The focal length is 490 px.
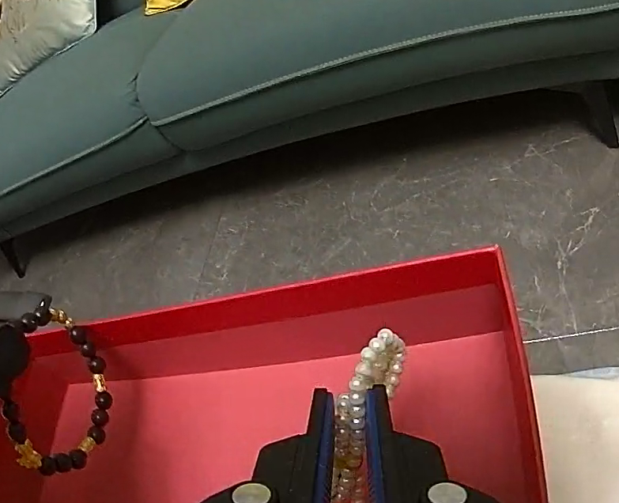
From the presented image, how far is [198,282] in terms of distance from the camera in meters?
0.880

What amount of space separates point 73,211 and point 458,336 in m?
0.891

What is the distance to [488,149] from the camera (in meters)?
0.806

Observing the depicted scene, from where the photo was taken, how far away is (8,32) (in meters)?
0.987

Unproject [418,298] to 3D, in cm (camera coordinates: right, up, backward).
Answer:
(3.7, -1.6, -16.3)

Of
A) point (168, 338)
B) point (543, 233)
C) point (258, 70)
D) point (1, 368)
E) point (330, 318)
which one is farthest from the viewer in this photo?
point (543, 233)

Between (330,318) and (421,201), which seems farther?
(421,201)

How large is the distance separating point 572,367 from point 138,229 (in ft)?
3.060

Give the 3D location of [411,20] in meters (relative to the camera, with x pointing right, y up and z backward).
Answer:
(0.117, 0.278, -0.529)

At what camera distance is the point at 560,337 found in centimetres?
54.5

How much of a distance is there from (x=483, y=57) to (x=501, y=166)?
269 mm

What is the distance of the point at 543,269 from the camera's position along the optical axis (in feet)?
2.020

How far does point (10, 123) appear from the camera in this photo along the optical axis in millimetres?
830

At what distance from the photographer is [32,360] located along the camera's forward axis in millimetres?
228

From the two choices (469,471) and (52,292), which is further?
(52,292)

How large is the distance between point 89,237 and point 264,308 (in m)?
1.136

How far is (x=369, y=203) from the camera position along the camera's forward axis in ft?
2.733
